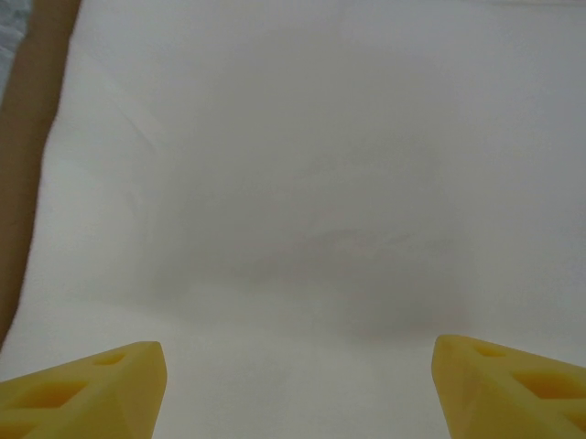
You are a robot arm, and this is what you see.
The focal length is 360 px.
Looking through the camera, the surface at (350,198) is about 11.9 cm away.
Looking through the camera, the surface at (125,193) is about 12.4 cm away.
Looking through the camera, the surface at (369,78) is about 12.3 cm away.
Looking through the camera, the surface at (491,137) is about 11.7 cm away.
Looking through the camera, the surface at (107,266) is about 12.2 cm away.
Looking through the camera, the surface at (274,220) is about 12.0 cm away.
